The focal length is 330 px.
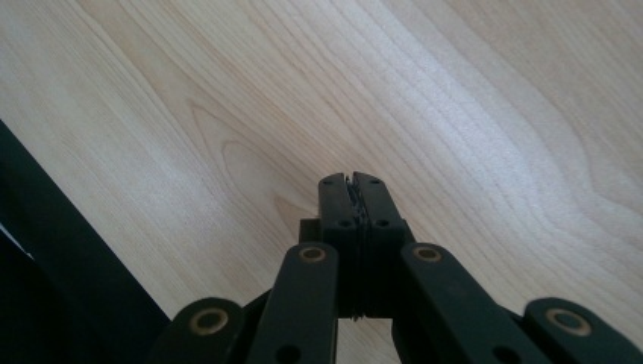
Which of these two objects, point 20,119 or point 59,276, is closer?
point 20,119

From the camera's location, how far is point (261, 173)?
0.601ft

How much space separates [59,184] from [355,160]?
0.601ft

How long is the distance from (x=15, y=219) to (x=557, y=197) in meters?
0.353

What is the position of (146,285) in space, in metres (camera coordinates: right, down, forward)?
(-0.106, 0.063, 0.200)

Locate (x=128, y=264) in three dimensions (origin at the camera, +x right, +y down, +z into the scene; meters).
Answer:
(-0.118, 0.050, 0.201)

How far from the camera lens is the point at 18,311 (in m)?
0.259

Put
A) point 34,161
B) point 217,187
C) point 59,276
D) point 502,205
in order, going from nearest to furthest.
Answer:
point 502,205 < point 217,187 < point 34,161 < point 59,276

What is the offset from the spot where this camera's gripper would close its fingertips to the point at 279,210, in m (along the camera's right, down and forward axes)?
(-0.031, 0.007, 0.071)

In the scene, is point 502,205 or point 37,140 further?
point 37,140

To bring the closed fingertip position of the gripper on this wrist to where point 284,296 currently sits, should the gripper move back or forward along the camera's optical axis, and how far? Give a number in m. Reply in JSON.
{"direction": "back", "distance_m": 0.053}

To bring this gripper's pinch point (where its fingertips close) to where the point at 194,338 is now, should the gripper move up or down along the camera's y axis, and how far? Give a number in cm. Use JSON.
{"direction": "down", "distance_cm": 1.6}

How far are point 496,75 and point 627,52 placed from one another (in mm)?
57

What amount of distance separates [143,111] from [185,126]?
0.028 m

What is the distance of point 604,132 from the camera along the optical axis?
0.156 meters

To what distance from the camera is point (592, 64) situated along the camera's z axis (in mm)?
154

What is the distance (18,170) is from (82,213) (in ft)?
0.224

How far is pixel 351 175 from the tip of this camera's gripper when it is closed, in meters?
0.065

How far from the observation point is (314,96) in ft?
0.574

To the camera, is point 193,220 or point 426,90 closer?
point 426,90

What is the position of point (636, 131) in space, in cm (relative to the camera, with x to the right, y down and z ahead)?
(14.9, -2.4, 15.4)

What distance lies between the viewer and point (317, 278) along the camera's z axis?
0.065 m

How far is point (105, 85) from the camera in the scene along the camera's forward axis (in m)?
0.193

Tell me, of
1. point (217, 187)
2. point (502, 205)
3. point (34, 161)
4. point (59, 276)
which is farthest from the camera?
point (59, 276)

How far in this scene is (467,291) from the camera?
0.060 m

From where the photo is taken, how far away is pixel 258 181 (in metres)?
0.184

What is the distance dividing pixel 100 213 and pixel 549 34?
0.264 m
